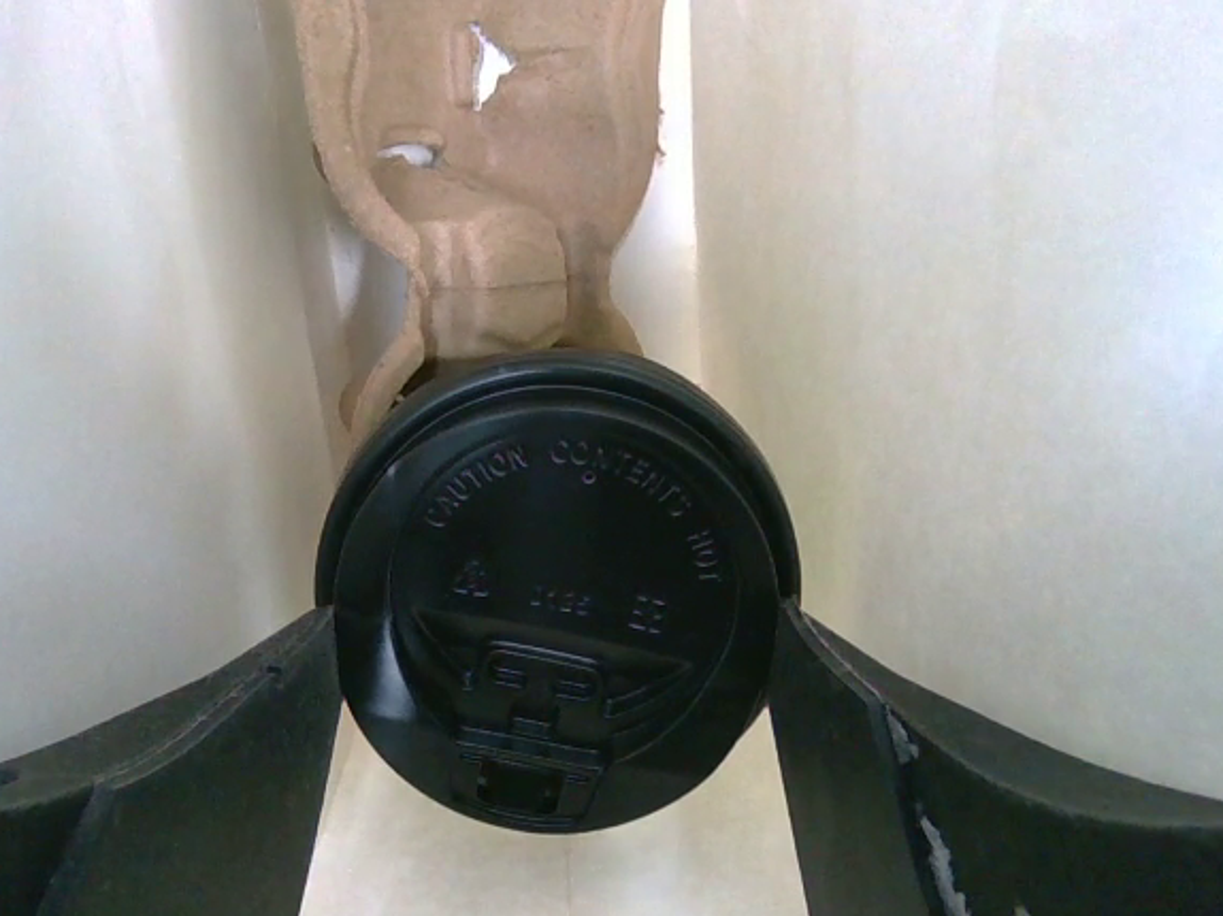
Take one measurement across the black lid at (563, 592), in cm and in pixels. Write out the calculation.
Real span ≈ 8.9 cm
Opposite edges: (501, 363), (625, 822)
Apparent span = √((625 − 501)² + (822 − 363)²) = 475 px
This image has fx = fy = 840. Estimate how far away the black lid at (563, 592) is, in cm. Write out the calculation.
Depth = focal length × real span ÷ apparent span = 840 × 8.9 ÷ 475 = 15.7 cm
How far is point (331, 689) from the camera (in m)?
0.135
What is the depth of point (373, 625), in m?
0.148
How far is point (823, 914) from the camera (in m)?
0.116
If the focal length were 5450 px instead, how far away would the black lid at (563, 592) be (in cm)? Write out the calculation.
Depth = focal length × real span ÷ apparent span = 5450 × 8.9 ÷ 475 = 102.1 cm
